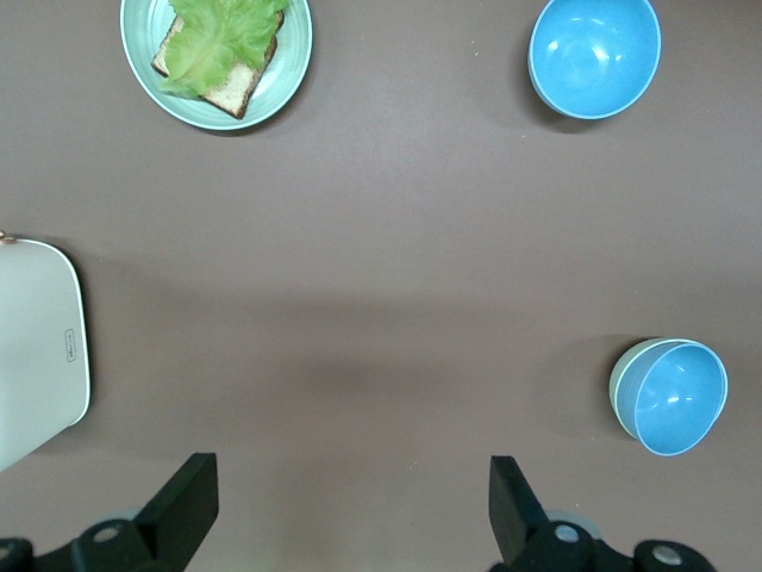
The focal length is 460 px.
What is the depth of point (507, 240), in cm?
55.4
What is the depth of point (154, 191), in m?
0.533
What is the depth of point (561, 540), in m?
0.101
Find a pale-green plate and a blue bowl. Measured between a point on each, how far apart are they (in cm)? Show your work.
Pale-green plate: pixel (147, 18), depth ~ 49.2 cm
Blue bowl: pixel (593, 48), depth ~ 50.7 cm
Gap across the image ~ 48.8 cm
Depth gap = 50.7 - 49.2 = 1.5 cm
Distance = sqrt(gap across the image**2 + depth gap**2) = sqrt(48.8**2 + 1.5**2) = 48.8 cm
